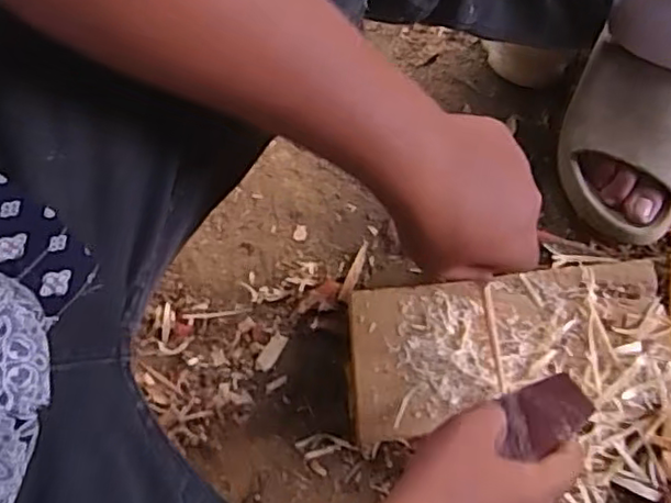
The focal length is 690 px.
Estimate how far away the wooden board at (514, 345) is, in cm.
57.3
